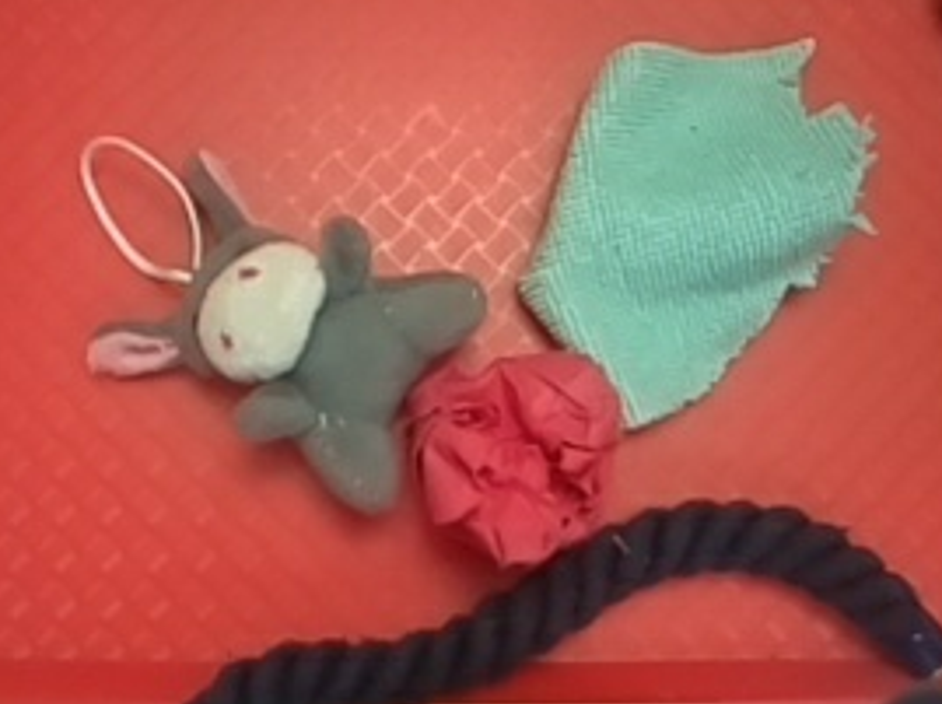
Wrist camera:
From the viewpoint of someone looking back toward the camera, is the crumpled red wad right of the grey plush mouse?

no

In normalised coordinates running from -1 at the right edge to +1 at the left edge, is the grey plush mouse's horizontal coordinate positive or negative?

positive

